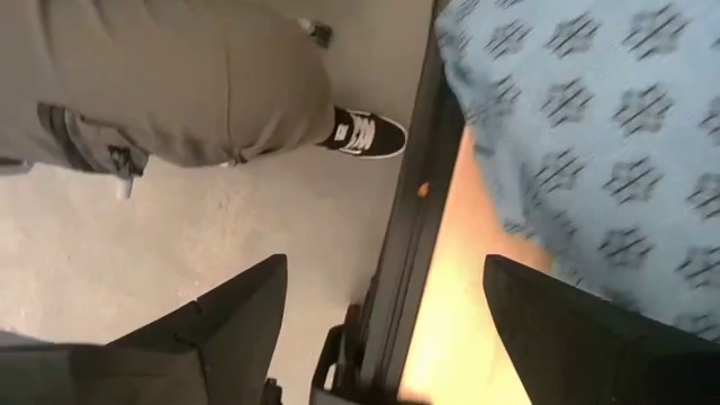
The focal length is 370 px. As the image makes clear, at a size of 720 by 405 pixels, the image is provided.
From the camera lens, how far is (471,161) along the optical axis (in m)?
0.16

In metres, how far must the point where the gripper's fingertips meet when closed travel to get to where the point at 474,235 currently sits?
0.07

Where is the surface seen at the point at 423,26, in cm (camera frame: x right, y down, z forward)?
(15.1, -40.6, 83.1)

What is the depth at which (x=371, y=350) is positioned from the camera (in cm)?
18.9

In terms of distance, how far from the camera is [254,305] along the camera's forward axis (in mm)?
79

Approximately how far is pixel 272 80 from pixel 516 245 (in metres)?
0.27

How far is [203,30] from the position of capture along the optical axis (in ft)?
0.99

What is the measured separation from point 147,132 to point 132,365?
35.4cm

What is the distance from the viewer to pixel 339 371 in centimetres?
19.7

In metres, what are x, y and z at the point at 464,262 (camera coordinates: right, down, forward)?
(0.051, 0.028, 0.174)

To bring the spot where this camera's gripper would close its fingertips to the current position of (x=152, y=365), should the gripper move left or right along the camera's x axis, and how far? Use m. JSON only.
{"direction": "left", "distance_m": 0.036}

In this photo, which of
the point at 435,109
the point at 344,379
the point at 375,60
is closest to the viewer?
the point at 435,109

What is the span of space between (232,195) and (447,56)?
821mm

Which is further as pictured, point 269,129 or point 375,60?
point 375,60

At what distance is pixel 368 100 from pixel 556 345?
0.84m

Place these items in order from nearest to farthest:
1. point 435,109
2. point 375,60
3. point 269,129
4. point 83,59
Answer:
1. point 435,109
2. point 83,59
3. point 269,129
4. point 375,60

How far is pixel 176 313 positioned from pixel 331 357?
0.15m

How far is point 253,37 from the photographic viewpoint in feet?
1.05

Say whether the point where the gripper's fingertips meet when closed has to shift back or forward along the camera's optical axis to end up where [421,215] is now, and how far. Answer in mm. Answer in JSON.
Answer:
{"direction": "forward", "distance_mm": 59}

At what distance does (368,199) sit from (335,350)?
0.67m

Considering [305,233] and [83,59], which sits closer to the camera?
[83,59]

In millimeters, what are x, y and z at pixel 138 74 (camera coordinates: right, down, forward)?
(-183, -109, 304)

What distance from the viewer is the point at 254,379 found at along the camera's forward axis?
80mm

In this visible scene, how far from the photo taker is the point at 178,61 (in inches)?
12.10

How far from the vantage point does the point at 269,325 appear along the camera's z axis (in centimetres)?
8.9

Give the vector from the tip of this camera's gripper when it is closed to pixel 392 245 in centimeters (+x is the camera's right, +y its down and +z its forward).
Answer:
(0.6, 0.1, 6.6)
